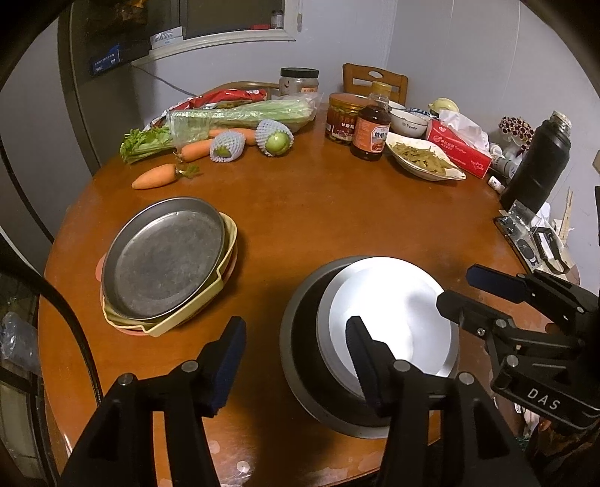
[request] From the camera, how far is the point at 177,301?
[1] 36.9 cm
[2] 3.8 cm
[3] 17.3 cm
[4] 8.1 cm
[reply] [3] 17.3 cm
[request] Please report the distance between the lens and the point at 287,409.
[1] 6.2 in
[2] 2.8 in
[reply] [1] 6.2 in
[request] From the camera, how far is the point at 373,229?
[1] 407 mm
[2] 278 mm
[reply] [2] 278 mm
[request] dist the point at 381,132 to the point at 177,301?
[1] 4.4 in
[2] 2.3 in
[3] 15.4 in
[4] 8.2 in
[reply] [3] 15.4 in
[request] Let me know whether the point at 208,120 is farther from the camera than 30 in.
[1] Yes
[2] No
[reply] [2] No
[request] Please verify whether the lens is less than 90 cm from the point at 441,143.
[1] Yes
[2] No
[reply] [1] Yes
